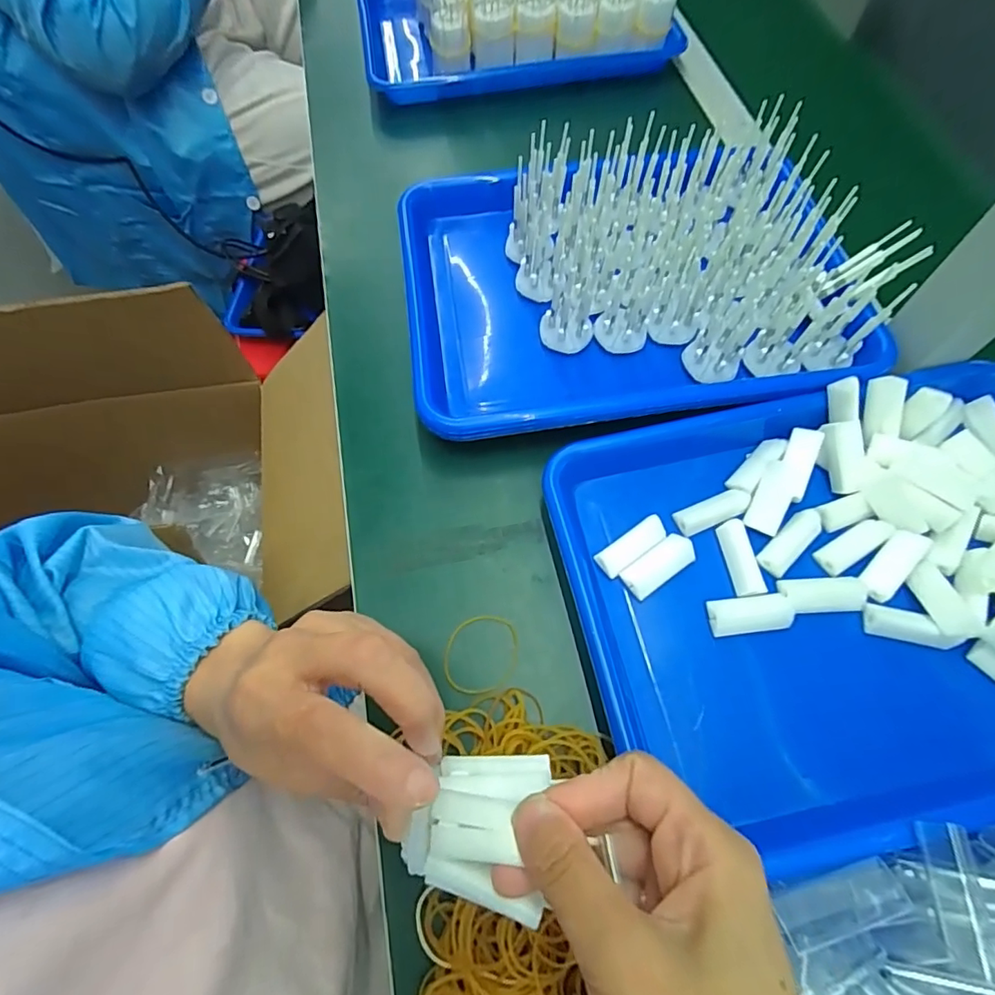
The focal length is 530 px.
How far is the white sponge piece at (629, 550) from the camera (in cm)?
33.5
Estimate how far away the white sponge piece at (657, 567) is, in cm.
33.2
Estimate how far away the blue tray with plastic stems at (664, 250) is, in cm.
40.2
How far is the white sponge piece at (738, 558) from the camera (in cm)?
33.5
